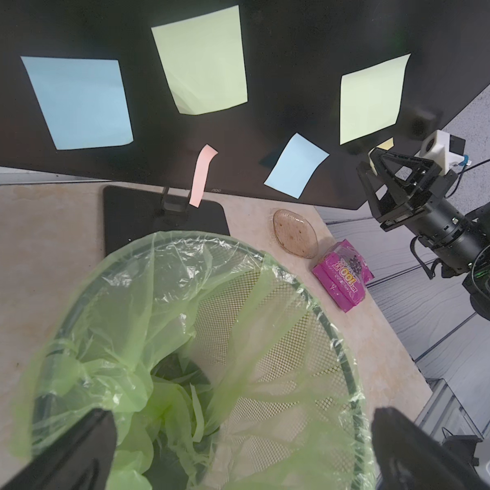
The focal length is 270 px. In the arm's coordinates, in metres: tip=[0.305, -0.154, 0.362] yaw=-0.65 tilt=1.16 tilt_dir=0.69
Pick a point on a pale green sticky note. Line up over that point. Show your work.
Pale green sticky note: pixel (199, 43)
Spot straight below the gripper: (109, 452)
Error right in the picture ~ -0.030 m (as if seen from straight overhead; perspective puts the point's pixel right of the landing spot)
Error up in the picture ~ 0.262 m
Picture right, in the arm's axes = (cos(yaw), sin(yaw)) = (cos(-0.65), sin(-0.65)) = (0.796, -0.605)
Picture up, in the arm's axes = (-sin(yaw), cos(yaw)) = (0.605, 0.796)
Move = error right * picture right + error up * picture up = -0.030 * (0.796, -0.605) + 0.262 * (0.605, 0.796) = (0.135, 0.227) m
New position = tip + move = (0.305, -0.154) + (0.135, 0.227) = (0.440, 0.073) m
Length of the move = sqrt(0.135**2 + 0.227**2) = 0.264 m
Lined up before moving (within 0.02 m)? 0.264 >= 0.02, so no
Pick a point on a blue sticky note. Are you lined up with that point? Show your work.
Blue sticky note: pixel (79, 90)
Spot straight below the gripper: (109, 452)
Error right in the picture ~ -0.117 m
Error up in the picture ~ 0.244 m
Picture right, in the arm's axes = (cos(yaw), sin(yaw)) = (cos(-0.65), sin(-0.65)) = (0.796, -0.605)
Picture up, in the arm's axes = (-sin(yaw), cos(yaw)) = (0.605, 0.796)
Move = error right * picture right + error up * picture up = -0.117 * (0.796, -0.605) + 0.244 * (0.605, 0.796) = (0.054, 0.265) m
New position = tip + move = (0.305, -0.154) + (0.054, 0.265) = (0.359, 0.111) m
Length of the move = sqrt(0.054**2 + 0.265**2) = 0.270 m
Lined up (within 0.02 m)? 0.270 >= 0.02, so no
